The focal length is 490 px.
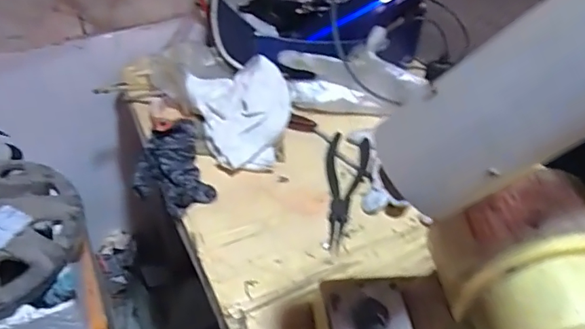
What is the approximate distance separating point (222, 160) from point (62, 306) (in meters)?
0.292

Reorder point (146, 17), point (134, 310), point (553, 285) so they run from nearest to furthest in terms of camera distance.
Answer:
point (553, 285), point (146, 17), point (134, 310)

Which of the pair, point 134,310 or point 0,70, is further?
point 134,310

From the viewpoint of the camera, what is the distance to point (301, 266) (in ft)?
1.776

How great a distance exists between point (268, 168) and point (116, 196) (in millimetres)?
482

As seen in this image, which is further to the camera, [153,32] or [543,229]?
[153,32]

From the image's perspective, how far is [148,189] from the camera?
596 mm

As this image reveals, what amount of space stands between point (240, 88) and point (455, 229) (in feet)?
1.359

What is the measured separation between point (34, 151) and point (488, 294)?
0.791 meters

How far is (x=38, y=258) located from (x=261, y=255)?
1.088ft

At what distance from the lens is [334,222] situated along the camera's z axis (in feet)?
1.923

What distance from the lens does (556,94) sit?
0.210m

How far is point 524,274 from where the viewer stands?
1.022ft

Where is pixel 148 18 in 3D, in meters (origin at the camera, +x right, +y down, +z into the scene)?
(-0.250, -0.253, 0.840)

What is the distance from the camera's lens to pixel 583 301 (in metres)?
0.293

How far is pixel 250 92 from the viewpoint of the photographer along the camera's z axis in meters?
0.679

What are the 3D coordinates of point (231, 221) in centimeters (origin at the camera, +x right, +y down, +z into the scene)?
(-7.3, 6.8, 57.4)

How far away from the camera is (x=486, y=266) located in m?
0.322

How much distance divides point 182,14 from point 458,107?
71.5 cm

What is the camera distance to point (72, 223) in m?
0.721

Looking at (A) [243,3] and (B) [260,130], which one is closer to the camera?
(B) [260,130]

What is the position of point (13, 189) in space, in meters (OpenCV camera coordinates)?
(-0.427, 0.039, 0.742)

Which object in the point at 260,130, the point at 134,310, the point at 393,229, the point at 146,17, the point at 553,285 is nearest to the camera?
the point at 553,285
